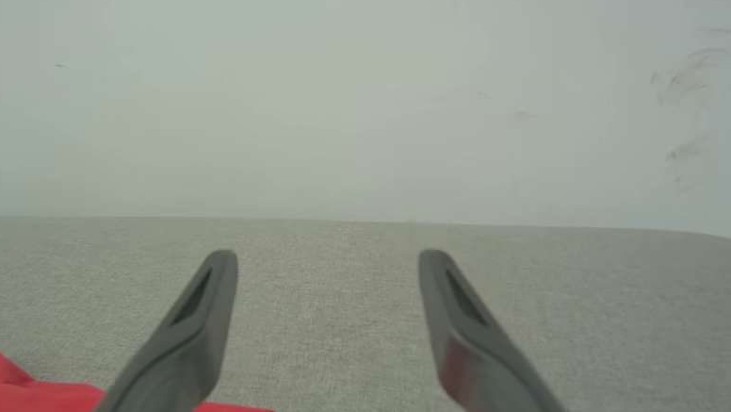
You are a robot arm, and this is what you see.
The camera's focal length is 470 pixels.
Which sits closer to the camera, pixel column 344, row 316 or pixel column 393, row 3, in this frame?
pixel column 344, row 316
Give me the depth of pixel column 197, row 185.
roughly 70.5 centimeters
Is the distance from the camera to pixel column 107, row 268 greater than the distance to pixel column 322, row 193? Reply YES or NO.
NO
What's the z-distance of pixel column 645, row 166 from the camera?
roughly 63.3 centimeters
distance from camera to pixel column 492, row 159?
roughly 64.9 centimeters
